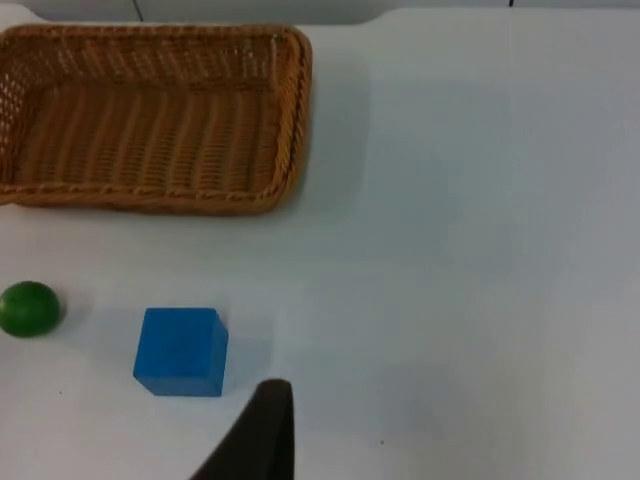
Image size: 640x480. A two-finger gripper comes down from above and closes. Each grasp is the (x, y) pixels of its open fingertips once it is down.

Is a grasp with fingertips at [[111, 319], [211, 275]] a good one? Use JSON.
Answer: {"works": false, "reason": "misses"}

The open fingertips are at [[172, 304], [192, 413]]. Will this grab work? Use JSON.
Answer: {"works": true}

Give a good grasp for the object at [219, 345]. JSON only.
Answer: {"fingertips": [[133, 398], [240, 324]]}

